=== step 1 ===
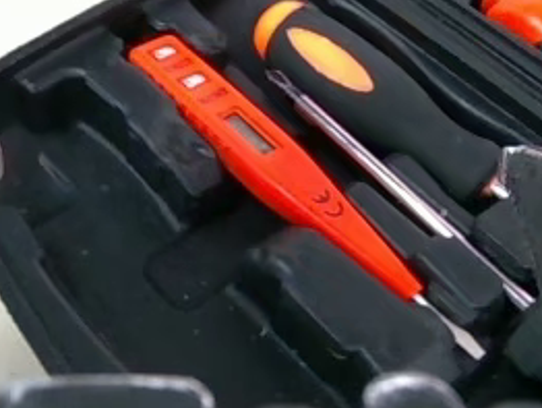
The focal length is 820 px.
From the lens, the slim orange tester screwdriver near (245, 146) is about 8.5 inches away.
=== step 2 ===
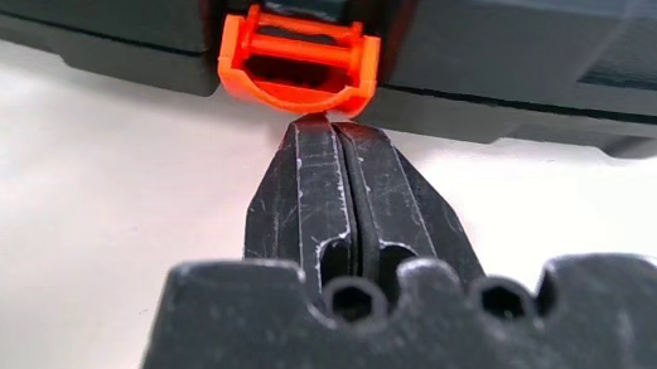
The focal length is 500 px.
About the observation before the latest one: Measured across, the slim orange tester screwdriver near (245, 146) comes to 0.7 inches.
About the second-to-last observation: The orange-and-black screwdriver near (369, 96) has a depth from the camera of 8.9 inches.
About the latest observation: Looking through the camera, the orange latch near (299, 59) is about 3.1 inches away.
